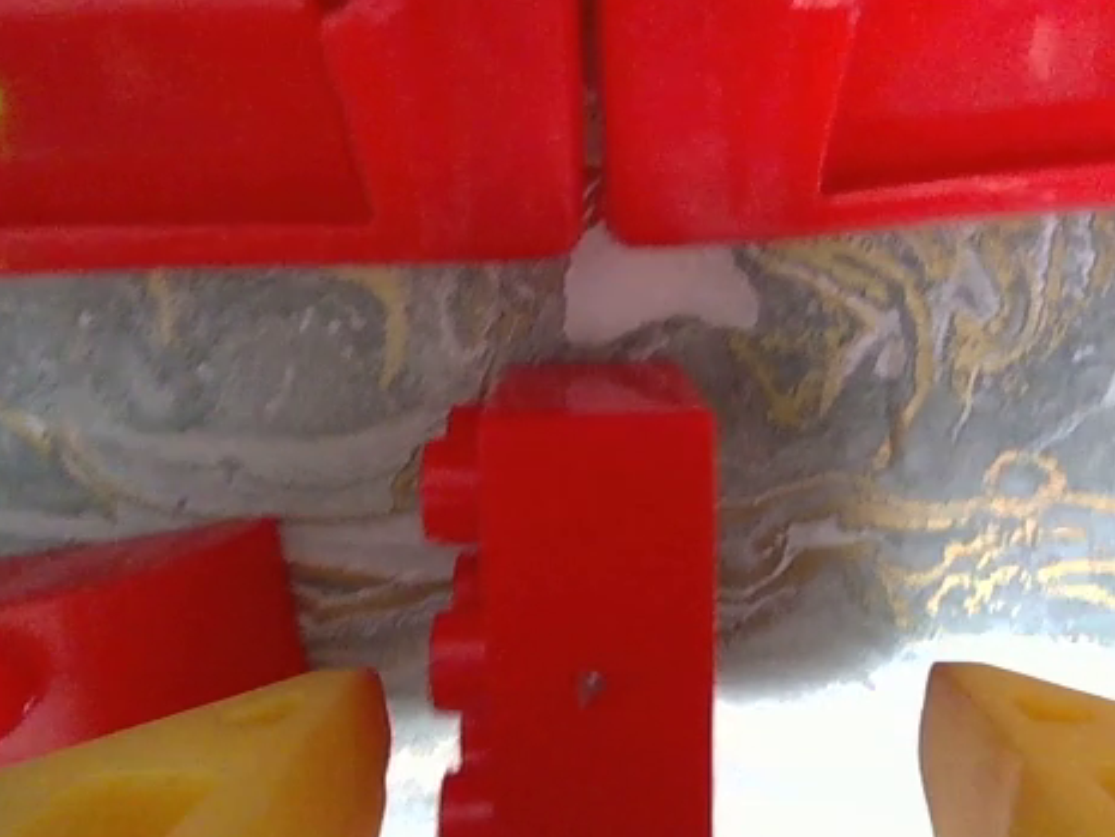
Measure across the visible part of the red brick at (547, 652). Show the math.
Actual size ~ 2.4 cm
Opposite edges: (432, 652), (713, 652)
Apparent size = 713 - 432 = 281 px
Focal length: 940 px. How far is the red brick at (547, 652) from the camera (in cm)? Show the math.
Depth = focal length * actual size / apparent size = 940 * 2.4 / 281 = 8.0 cm
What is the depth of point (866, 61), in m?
0.061
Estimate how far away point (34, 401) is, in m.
0.102
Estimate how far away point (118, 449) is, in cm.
10.4
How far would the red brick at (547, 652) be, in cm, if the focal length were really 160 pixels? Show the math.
Depth = focal length * actual size / apparent size = 160 * 2.4 / 281 = 1.4 cm
